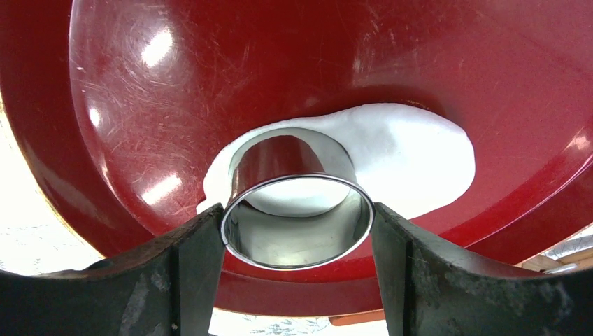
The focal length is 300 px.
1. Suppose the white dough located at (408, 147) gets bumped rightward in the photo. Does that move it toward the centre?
No
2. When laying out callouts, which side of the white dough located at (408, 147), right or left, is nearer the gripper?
Left
